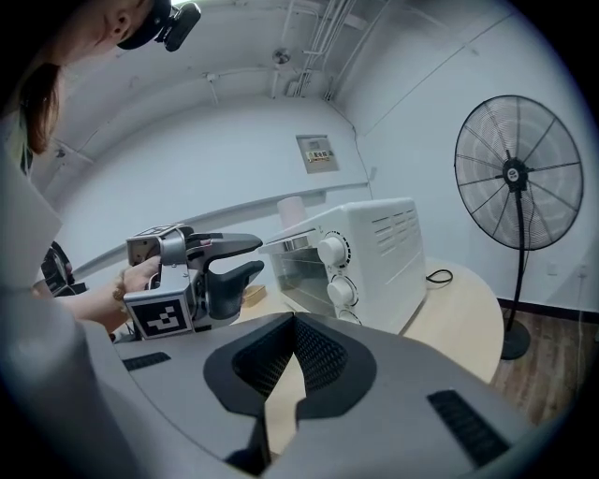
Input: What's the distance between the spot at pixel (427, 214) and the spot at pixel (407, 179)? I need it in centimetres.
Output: 41.0 centimetres
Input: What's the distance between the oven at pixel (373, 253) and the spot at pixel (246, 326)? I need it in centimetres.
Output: 16.8 centimetres
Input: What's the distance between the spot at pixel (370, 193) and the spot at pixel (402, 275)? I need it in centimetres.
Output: 177.4 centimetres
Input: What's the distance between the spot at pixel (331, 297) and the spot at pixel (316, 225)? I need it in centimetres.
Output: 10.8 centimetres
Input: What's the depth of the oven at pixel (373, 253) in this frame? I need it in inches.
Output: 6.8 inches
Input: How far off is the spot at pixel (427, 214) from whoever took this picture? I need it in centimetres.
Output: 106.8 centimetres
